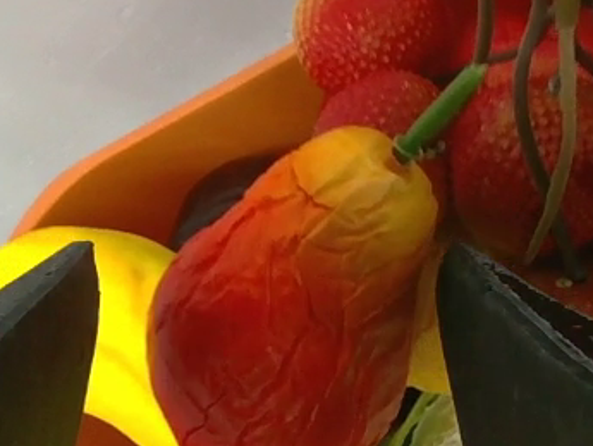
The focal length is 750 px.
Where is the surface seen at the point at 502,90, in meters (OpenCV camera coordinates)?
(0.041, -0.026, 0.147)

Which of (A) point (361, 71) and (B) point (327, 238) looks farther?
(A) point (361, 71)

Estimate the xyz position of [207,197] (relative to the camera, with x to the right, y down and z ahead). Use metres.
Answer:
(-0.030, -0.009, 0.248)

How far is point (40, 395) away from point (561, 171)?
0.301 ft

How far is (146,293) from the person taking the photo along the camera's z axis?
7.90 inches

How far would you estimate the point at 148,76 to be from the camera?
0.400 metres

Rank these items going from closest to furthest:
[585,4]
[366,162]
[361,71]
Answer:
[585,4]
[366,162]
[361,71]

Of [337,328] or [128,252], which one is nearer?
[337,328]

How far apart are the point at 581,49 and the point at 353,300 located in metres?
0.057

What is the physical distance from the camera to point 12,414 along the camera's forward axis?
10.0 cm

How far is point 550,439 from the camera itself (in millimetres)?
91

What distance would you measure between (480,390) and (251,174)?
0.469 ft

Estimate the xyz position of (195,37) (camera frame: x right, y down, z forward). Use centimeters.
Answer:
(-5.5, -10.0, 39.2)

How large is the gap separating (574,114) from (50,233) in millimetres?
156

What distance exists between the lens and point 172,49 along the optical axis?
0.392 m

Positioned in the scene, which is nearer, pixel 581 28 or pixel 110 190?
pixel 581 28

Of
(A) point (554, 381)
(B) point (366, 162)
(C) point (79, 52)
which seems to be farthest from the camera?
(C) point (79, 52)

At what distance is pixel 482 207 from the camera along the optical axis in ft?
0.498

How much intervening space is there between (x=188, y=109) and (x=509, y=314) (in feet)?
0.497

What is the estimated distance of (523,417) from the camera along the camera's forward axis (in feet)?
0.331

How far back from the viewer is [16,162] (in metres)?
0.406

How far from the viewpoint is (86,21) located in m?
0.354

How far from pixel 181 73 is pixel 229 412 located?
11.74 inches
